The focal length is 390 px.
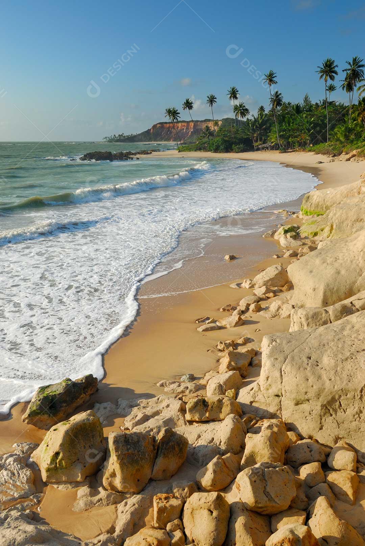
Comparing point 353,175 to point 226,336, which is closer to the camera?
point 226,336

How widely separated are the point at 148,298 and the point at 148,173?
2707 cm

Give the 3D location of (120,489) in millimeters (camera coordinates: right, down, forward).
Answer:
(-481, 1686, 3066)

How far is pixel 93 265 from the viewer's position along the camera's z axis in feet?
29.5

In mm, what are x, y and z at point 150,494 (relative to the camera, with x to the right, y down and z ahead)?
(-246, 1687, 2998)

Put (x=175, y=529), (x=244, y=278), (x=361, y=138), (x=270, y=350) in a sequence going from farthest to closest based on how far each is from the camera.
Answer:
(x=361, y=138)
(x=244, y=278)
(x=270, y=350)
(x=175, y=529)

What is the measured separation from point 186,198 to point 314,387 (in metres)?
16.6

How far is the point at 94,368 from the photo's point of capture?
16.6ft

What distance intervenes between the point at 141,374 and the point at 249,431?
1940 millimetres

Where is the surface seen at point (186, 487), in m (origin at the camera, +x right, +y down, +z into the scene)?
(0.03, 1.57, 2.88)

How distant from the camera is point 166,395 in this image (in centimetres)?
432

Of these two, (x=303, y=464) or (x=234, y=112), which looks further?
(x=234, y=112)

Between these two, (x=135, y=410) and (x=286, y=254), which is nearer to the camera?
(x=135, y=410)

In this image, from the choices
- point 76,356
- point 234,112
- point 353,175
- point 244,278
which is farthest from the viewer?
point 234,112

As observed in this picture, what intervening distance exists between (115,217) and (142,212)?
139 centimetres

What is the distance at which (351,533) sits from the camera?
2344 millimetres

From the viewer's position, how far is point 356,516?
2539mm

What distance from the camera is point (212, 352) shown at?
5.19 m

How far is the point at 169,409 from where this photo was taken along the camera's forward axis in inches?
155

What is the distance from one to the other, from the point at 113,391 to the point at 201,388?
1065 millimetres

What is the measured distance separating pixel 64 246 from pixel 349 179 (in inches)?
736

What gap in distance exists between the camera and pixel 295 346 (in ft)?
11.6

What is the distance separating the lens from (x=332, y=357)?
332 centimetres
